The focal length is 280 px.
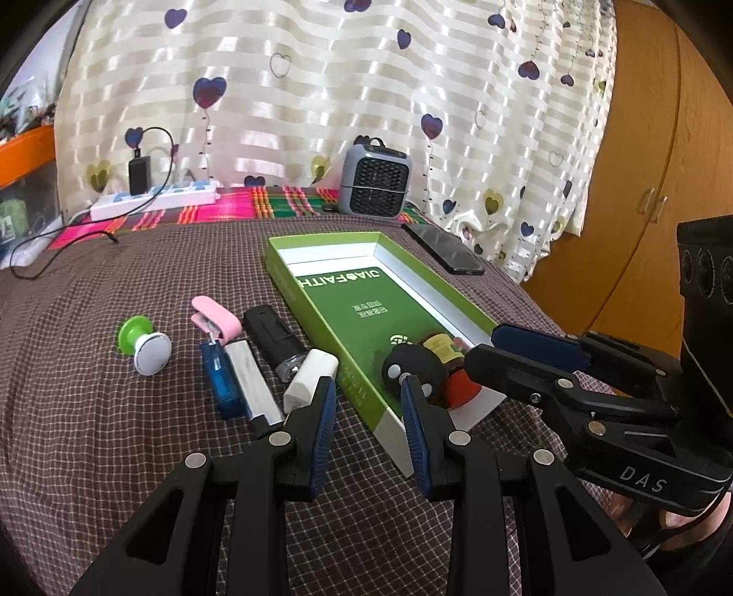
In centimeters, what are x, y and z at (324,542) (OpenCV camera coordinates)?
(-2.2, 12.1, 11.1)

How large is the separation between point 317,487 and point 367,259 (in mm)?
304

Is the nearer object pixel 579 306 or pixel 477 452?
pixel 477 452

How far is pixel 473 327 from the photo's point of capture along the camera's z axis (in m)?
0.262

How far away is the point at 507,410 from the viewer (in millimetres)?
210

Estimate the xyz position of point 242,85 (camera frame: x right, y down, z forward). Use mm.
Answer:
(-223, -408, 352)

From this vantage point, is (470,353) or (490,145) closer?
(470,353)

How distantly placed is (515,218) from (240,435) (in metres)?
0.923

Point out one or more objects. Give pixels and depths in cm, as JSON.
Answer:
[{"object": "white block", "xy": [309, 374], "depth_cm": 16.3}, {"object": "white power strip", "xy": [155, 199], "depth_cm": 35.6}, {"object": "pink clip", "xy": [215, 316], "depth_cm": 19.0}, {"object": "grey small heater", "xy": [376, 181], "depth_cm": 42.8}, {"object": "red-capped yellow-label bottle", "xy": [442, 345], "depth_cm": 20.6}, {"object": "black case", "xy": [272, 337], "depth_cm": 19.3}]

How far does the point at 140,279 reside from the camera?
0.227 m

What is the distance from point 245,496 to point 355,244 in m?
0.310

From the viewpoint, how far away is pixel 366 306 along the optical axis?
0.275 m

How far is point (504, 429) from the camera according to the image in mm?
194

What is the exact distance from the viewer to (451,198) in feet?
2.301

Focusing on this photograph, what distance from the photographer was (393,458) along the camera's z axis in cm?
15.9

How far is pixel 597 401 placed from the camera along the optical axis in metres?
0.073

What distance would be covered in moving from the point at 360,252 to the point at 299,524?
296 mm

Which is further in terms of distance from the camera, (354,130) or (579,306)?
(579,306)
